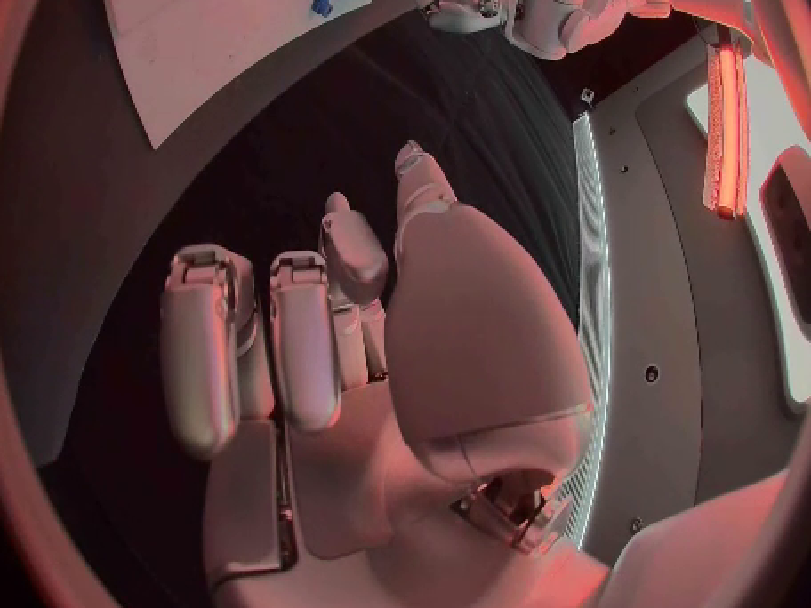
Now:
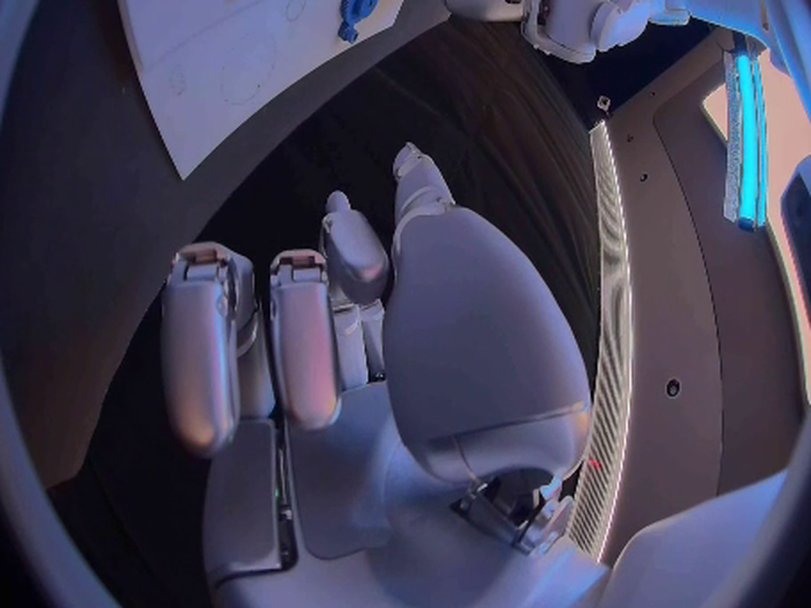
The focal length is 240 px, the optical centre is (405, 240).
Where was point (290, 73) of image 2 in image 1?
[263, 45]
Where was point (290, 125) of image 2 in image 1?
[264, 99]
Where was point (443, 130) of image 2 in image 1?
[423, 113]
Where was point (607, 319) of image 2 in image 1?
[585, 306]
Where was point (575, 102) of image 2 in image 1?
[559, 92]
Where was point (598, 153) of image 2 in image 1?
[580, 145]
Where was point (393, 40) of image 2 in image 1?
[372, 18]
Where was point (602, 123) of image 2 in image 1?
[585, 115]
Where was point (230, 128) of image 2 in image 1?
[201, 98]
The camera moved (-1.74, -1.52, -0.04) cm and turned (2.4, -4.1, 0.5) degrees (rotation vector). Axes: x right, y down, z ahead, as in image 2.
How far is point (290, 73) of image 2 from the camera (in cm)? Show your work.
Same point in image 1: (263, 45)
Lens distortion: too large to triangulate
Depth by eye ≈ 22.6 cm
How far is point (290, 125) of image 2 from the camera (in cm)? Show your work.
Same point in image 1: (264, 99)
Lens distortion: too large to triangulate
Depth by eye ≈ 32.3 cm
